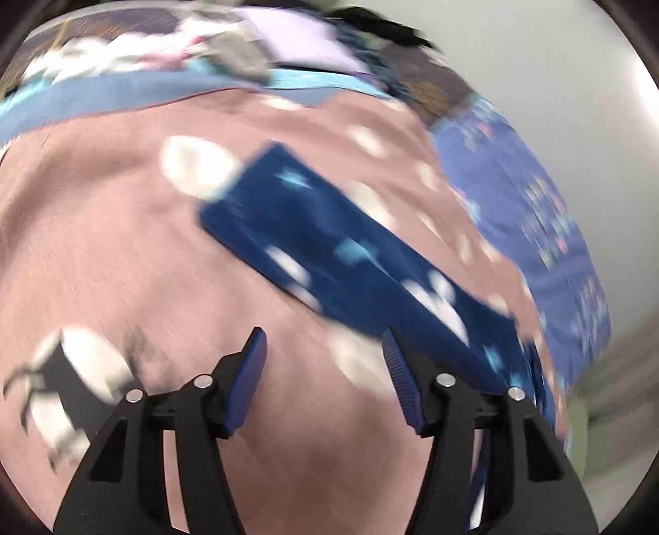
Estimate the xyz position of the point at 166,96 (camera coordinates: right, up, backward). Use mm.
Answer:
(-146, 157, -158)

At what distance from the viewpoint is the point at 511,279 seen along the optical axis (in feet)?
1.927

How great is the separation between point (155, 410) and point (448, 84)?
1206mm

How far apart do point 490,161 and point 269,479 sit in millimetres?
1094

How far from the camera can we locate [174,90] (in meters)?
0.165

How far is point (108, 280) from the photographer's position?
9.8 cm

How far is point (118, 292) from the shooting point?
0.328 feet

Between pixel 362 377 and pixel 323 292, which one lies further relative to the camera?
pixel 323 292

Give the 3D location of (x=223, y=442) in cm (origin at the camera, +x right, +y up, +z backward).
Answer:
(-5.1, -8.6, -9.7)

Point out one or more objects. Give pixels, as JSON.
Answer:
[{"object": "pink spotted blanket", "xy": [103, 246]}]

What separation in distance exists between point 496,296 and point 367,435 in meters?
0.605

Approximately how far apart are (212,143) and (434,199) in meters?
0.462

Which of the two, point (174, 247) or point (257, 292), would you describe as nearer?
point (174, 247)

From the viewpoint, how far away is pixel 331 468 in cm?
11.3

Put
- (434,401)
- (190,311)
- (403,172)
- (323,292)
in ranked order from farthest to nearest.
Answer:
1. (403,172)
2. (323,292)
3. (190,311)
4. (434,401)

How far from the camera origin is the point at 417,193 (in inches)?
17.55

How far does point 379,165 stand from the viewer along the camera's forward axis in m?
0.391

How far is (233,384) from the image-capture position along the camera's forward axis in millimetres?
75
